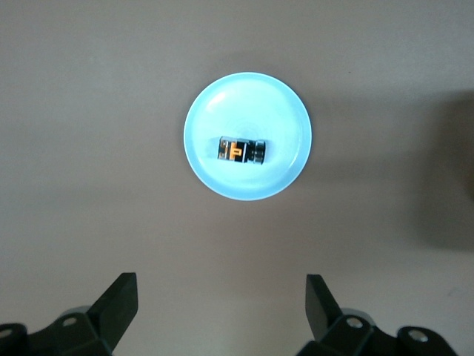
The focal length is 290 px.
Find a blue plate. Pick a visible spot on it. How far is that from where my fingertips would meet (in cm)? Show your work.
Where the fingertips would meet: at (221, 289), depth ~ 16.4 cm
Blue plate: at (244, 105), depth ~ 41.7 cm
Forward = object depth - fingertip depth = 41.7 - 16.4 = 25.3 cm
Right of the fingertips ~ 1.8 cm
Down from the fingertips ~ -17.2 cm
Total distance = sqrt(forward**2 + right**2 + down**2) = sqrt(25.3**2 + 1.8**2 + (-17.2)**2) = 30.6 cm
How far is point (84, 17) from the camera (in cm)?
39.6
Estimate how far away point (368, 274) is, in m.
0.496
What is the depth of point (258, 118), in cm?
42.3
